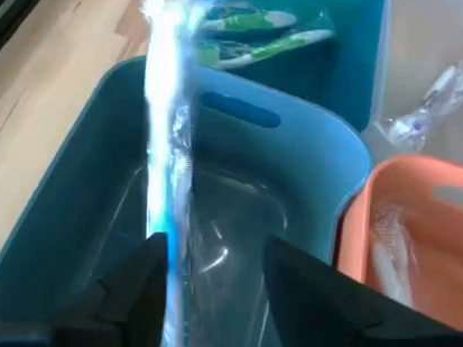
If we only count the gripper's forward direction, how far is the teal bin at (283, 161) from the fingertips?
12.1 centimeters

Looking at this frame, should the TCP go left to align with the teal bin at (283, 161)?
no

